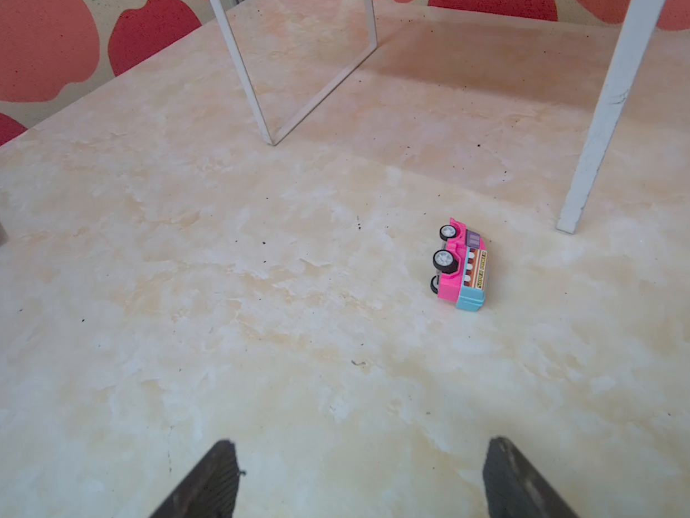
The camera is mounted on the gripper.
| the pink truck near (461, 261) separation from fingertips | 160 mm. |
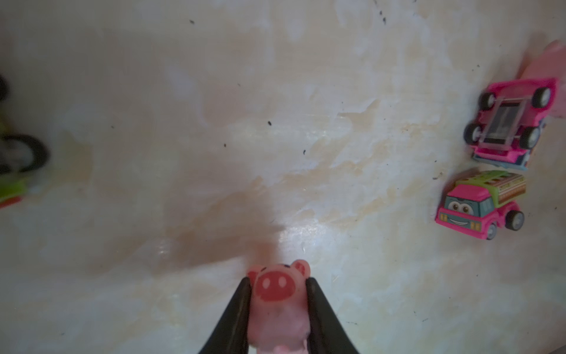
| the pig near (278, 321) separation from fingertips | 23 mm. |
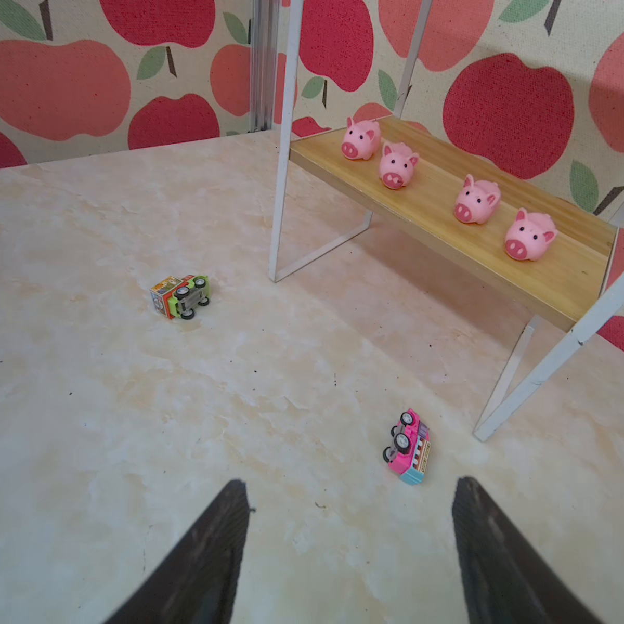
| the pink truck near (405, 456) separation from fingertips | 213 mm. |
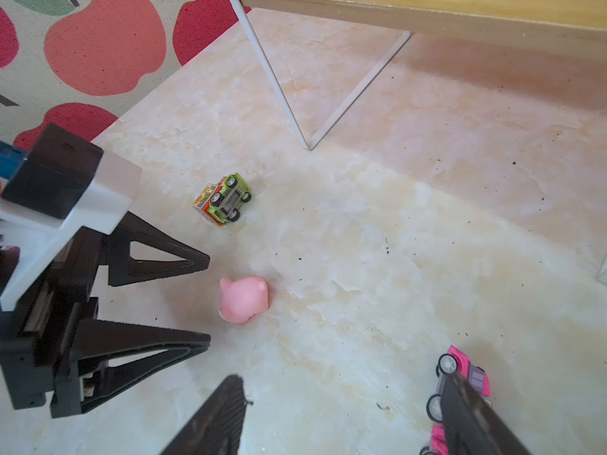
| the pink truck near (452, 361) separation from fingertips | 128 mm. |
